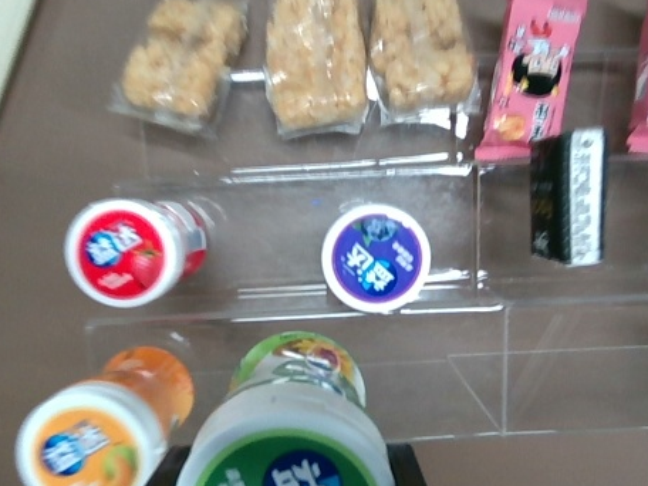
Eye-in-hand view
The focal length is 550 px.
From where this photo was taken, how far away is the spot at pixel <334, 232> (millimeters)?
That's 274 mm.
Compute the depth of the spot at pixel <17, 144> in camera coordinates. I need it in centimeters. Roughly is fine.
I'd say 44 cm.
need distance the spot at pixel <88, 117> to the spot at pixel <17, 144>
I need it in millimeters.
About 61 mm, straight-line.
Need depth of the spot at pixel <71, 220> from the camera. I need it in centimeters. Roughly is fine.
About 44 cm from the camera.
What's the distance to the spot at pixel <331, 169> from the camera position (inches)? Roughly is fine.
Depth: 17 in.
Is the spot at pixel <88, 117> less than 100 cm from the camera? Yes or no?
Yes
